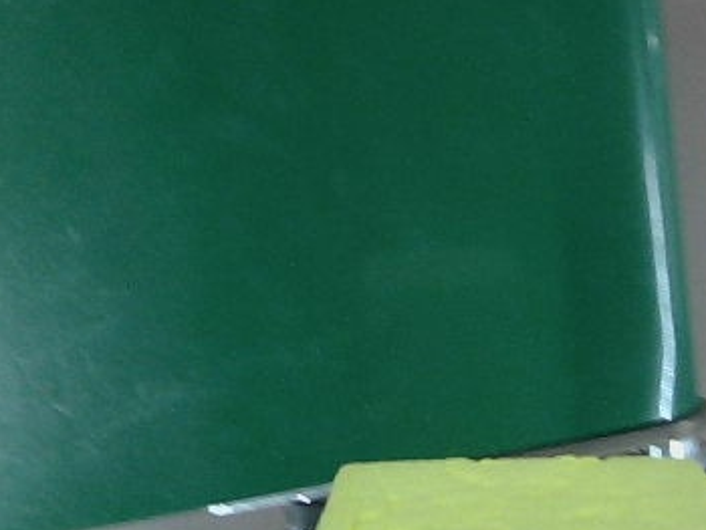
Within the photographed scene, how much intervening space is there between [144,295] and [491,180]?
9.5 centimetres

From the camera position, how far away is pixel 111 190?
9.53 inches

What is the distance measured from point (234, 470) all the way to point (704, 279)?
0.560ft

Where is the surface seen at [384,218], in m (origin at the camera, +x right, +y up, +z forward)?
(0.008, 0.012, 0.246)

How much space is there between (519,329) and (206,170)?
0.092 metres

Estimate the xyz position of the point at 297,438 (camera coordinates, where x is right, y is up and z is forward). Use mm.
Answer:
(-15, -48, 258)

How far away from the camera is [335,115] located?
0.242m

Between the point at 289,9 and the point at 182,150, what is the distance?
4.4cm

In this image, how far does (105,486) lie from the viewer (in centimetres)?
26.3

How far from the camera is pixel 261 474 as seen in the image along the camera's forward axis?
0.856 ft

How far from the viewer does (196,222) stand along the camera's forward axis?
0.800 feet

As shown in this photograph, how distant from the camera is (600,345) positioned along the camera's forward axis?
252 mm

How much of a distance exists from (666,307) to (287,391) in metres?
0.107

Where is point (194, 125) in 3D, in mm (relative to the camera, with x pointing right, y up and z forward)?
(-39, 34, 240)

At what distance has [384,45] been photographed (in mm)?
239

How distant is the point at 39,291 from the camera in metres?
0.250

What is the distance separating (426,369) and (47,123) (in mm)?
114

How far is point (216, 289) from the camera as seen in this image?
0.248 metres
